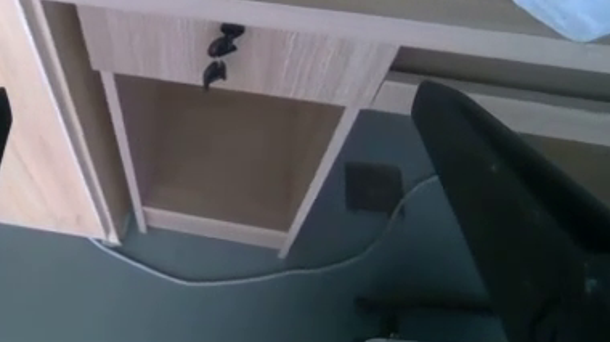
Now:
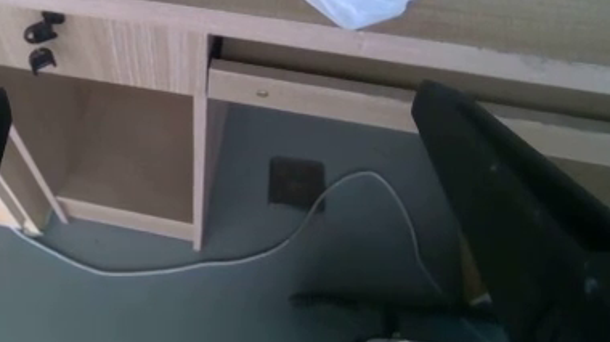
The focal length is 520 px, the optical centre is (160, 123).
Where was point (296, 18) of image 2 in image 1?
[515, 30]
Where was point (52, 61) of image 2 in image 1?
[222, 75]
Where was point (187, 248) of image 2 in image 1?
[270, 256]
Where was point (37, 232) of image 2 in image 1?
[117, 242]
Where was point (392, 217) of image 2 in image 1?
hidden
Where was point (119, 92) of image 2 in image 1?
[196, 99]
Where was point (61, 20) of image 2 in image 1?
[240, 32]
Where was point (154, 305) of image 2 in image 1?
[243, 315]
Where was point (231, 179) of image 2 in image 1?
hidden
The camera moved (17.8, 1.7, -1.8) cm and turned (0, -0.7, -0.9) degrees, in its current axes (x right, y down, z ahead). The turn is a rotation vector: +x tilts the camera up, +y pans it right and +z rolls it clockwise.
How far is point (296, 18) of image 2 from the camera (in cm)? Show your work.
Match in image 1: (515, 30)
Lens distortion: small
Without the rotation = (515, 30) rotated by (0, 0.7, 0.9) degrees = (526, 35)
Parallax in x = 526 - 296 = 230 px
Pixels from centre = 526 - 160 = 366 px
Depth = (focal length * move right - pixels from centre * move ahead) / parallax = (520 * 17.8 - 366 * (-1.8)) / 230 = (9256 - (-658.8)) / 230 = 9914.8 / 230 = 43.1 cm
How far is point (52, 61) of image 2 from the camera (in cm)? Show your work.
Match in image 1: (222, 75)
Lens distortion: small
Without the rotation = (222, 75) rotated by (0, 0.7, 0.9) degrees = (229, 76)
Parallax in x = 229 - 52 = 177 px
Pixels from centre = 229 - 160 = 69 px
Depth = (focal length * move right - pixels from centre * move ahead) / parallax = (520 * 17.8 - 69 * (-1.8)) / 177 = (9256 - (-124.2)) / 177 = 9380.2 / 177 = 53.0 cm
